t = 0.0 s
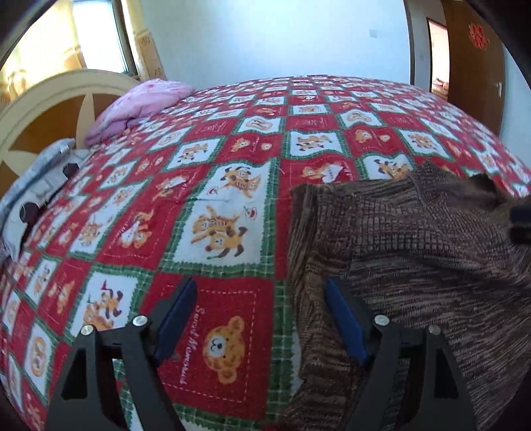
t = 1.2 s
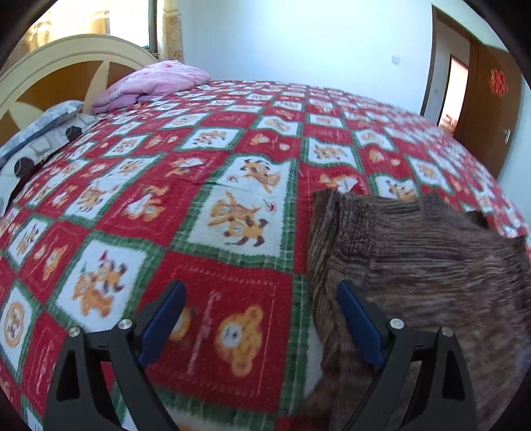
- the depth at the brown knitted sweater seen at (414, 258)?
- 129 mm
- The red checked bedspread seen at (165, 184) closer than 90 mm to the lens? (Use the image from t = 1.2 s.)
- No
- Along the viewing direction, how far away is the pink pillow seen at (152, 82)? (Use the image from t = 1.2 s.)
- 664 mm
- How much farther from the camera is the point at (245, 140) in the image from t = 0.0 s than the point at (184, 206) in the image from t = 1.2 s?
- 120 mm
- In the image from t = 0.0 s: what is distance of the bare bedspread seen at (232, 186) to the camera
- 212 mm
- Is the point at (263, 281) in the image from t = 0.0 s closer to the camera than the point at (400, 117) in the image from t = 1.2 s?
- Yes
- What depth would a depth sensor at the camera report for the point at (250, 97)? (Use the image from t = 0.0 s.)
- 546 mm
